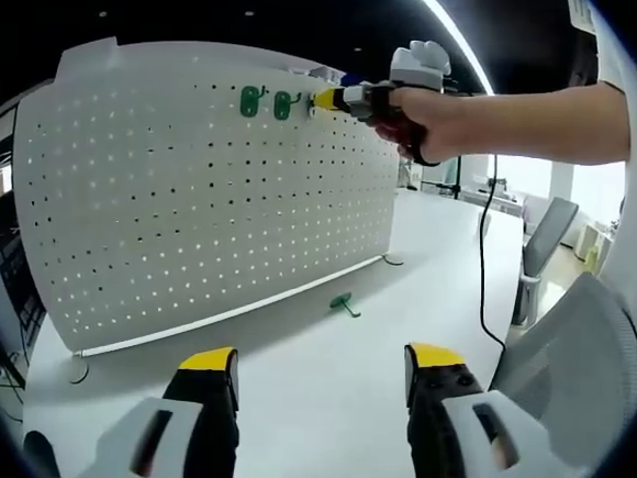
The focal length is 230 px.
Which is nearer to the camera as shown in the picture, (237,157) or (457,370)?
(457,370)

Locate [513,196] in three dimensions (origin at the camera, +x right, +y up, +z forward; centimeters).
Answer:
(308.2, 68.9, 267.3)

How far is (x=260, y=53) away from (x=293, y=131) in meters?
3.03

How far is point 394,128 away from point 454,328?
0.32 m

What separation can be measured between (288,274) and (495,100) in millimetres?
390

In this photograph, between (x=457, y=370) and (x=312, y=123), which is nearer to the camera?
(x=457, y=370)

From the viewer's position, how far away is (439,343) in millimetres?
291

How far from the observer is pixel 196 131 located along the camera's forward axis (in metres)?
0.23

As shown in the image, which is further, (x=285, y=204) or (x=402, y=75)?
(x=285, y=204)

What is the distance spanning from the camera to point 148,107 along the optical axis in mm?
181

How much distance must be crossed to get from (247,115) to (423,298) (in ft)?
1.41

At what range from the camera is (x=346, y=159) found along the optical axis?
0.40 meters

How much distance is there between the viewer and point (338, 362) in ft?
0.88

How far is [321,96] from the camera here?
0.960 ft

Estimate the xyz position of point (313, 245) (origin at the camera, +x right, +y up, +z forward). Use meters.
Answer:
(-0.009, -0.012, 0.415)

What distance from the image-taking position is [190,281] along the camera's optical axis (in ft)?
0.93

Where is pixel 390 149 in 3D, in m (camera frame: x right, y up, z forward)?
(0.162, 0.201, 0.481)

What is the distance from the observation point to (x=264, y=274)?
0.36 m

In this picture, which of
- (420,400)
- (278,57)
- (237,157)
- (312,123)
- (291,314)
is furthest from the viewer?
(278,57)

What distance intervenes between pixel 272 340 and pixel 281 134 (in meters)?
0.29

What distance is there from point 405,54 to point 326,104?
0.444ft

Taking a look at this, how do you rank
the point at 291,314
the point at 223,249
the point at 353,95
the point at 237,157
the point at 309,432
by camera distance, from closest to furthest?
the point at 309,432
the point at 353,95
the point at 237,157
the point at 223,249
the point at 291,314

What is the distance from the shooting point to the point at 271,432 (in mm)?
169
